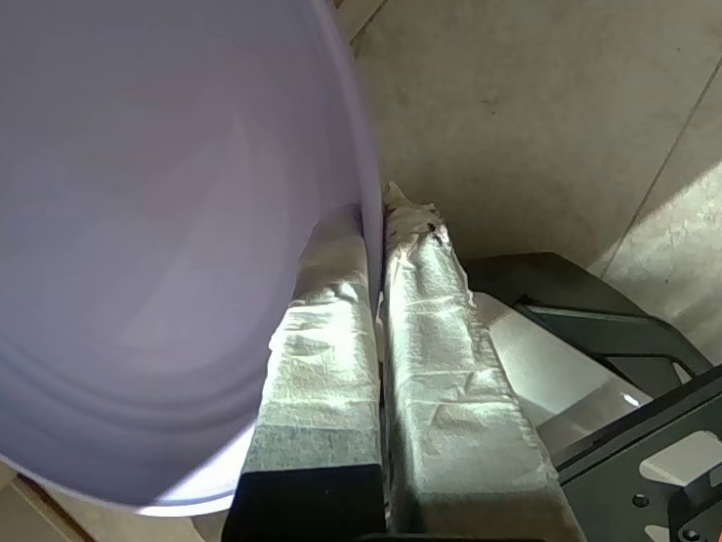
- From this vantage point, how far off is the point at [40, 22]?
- It's roughly 16.2 cm from the lens.
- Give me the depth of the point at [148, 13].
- I'd estimate 15.1 cm.
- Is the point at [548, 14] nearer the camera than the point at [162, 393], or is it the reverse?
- It looks like the point at [162, 393] is nearer.
